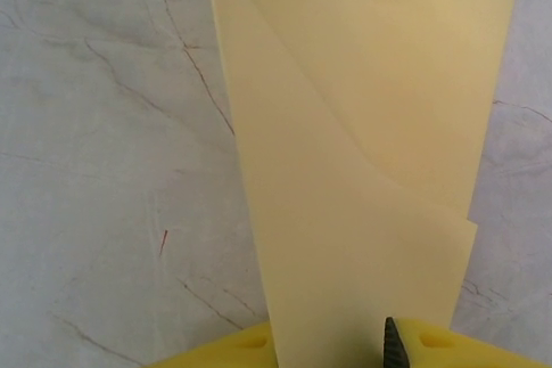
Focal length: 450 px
**Is 30 millimetres more than the distance from the fingertips to the yellow paper at (362,56)?**
No

